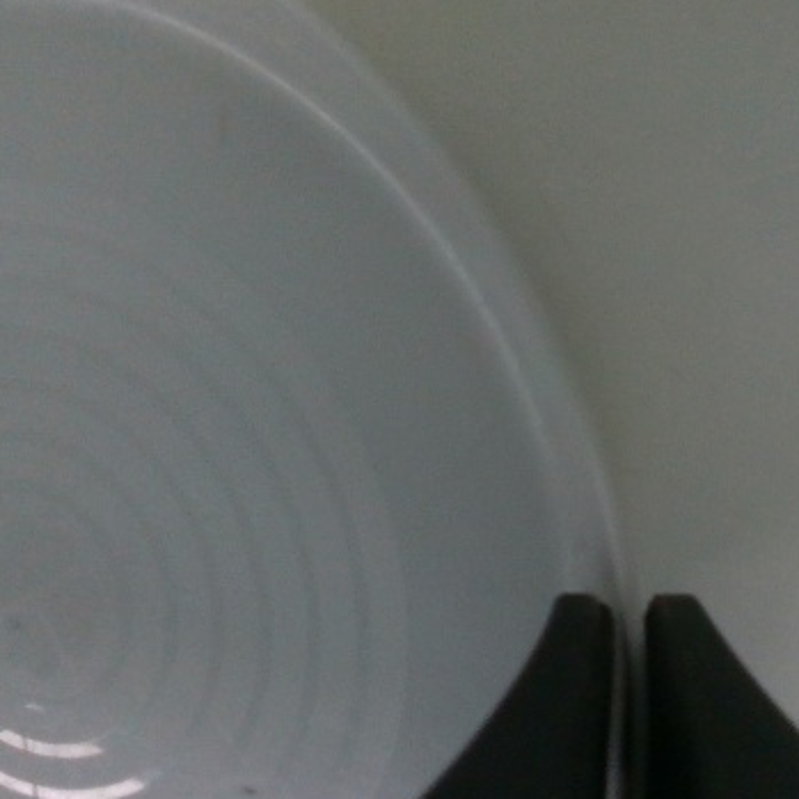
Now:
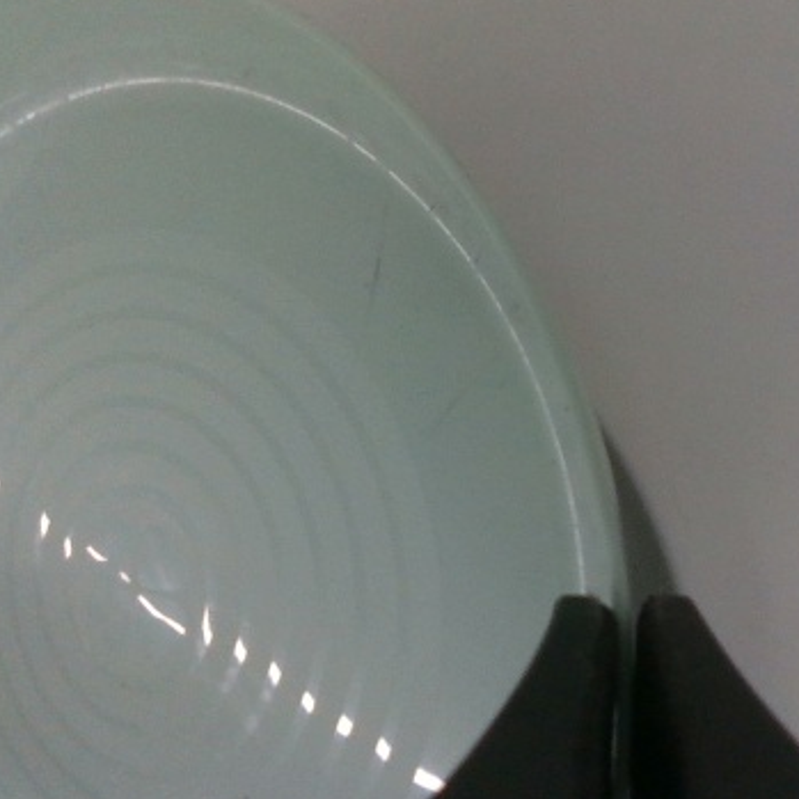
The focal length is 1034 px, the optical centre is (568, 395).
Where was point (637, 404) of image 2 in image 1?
[508, 120]
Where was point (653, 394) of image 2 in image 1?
[526, 104]
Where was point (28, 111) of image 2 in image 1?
out of view
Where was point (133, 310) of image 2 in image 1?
out of view
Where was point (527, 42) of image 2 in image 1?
out of view
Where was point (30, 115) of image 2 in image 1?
out of view
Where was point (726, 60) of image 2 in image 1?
out of view
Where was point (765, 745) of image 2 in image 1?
on the gripper
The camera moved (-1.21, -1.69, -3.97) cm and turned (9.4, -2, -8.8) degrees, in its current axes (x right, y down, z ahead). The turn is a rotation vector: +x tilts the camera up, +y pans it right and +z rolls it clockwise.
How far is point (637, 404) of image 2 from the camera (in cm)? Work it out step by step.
Same point in image 1: (508, 120)
Lens distortion: small
Without the rotation = (508, 120) rotated by (-9.4, 2, 8.8) degrees = (574, 292)
Disparity in y = 292 - 404 = -112 px
Pixels from centre = 292 - 395 = -103 px
Depth = (focal length * move down - pixels from centre * move ahead) / disparity = (1034 * (-1.69) - (-103) * (-3.97)) / (-112) = (-1747.46 - 408.91) / (-112) = -2156.37 / (-112) = 19.3 cm
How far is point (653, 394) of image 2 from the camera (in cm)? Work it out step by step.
Same point in image 1: (526, 104)
Lens distortion: small
Without the rotation = (526, 104) rotated by (-9.4, 2, 8.8) degrees = (594, 280)
Disparity in y = 280 - 394 = -114 px
Pixels from centre = 280 - 395 = -115 px
Depth = (focal length * move down - pixels from centre * move ahead) / disparity = (1034 * (-1.69) - (-115) * (-3.97)) / (-114) = (-1747.46 - 456.55) / (-114) = -2204.01 / (-114) = 19.3 cm
